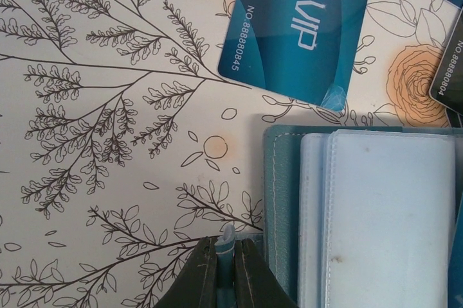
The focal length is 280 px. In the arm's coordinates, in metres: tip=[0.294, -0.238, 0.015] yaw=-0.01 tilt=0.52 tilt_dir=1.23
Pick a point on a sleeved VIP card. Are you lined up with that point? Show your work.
Sleeved VIP card: pixel (289, 49)
Spot straight below the gripper: (222, 246)
Error right in the picture ≈ 0.028 m
Error up in the picture ≈ 0.076 m
Picture right, in the arm's axes = (cos(yaw), sin(yaw)) = (cos(-0.01), sin(-0.01)) = (1.000, -0.010)
Picture up, in the arm's axes = (-sin(yaw), cos(yaw)) = (0.010, 1.000)
Move = error right × picture right + error up × picture up = 0.028 × (1.000, -0.010) + 0.076 × (0.010, 1.000) = (0.029, 0.076) m
New position = tip + move = (0.294, -0.238) + (0.029, 0.076) = (0.323, -0.162) m
Length of the move = √(0.029² + 0.076²) = 0.081 m
Lined up (within 0.02 m)? 0.081 ≥ 0.02, so no
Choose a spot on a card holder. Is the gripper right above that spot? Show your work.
Card holder: pixel (390, 195)
Spot straight below the gripper: (222, 246)
Error right in the picture ≈ 0.062 m
Error up in the picture ≈ 0.018 m
Picture right, in the arm's axes = (cos(yaw), sin(yaw)) = (cos(-0.01), sin(-0.01)) = (1.000, -0.010)
Picture up, in the arm's axes = (-sin(yaw), cos(yaw)) = (0.010, 1.000)
Move = error right × picture right + error up × picture up = 0.062 × (1.000, -0.010) + 0.018 × (0.010, 1.000) = (0.062, 0.017) m
New position = tip + move = (0.294, -0.238) + (0.062, 0.017) = (0.356, -0.221) m
Length of the move = √(0.062² + 0.017²) = 0.064 m
Lined up (within 0.02 m)? 0.064 ≥ 0.02, so no
